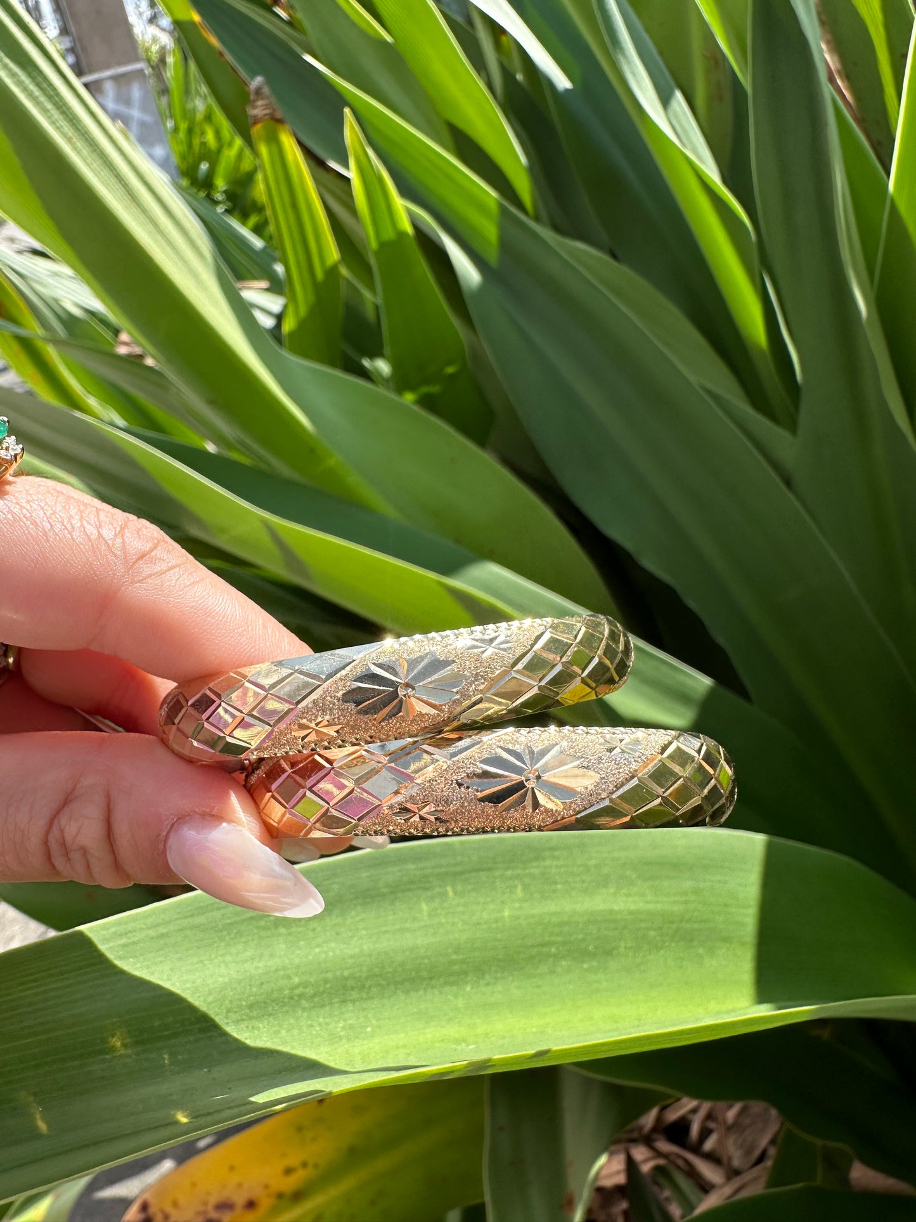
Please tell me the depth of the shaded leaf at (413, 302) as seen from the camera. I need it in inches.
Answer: around 13.1 inches
